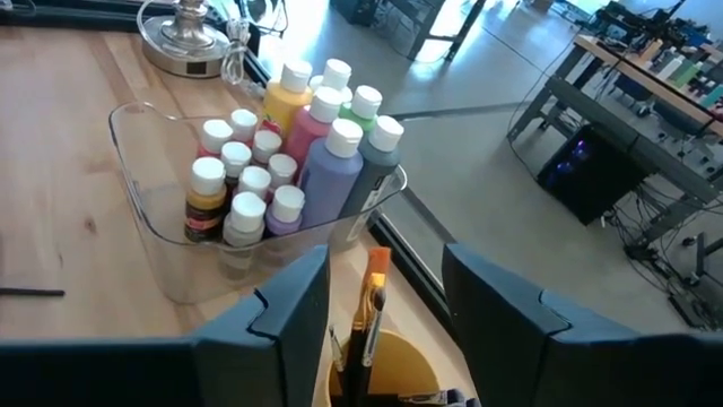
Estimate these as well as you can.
> At what distance from the camera does the spot at <674, 305> appear? A rough figure will do.
approx. 2.2 m
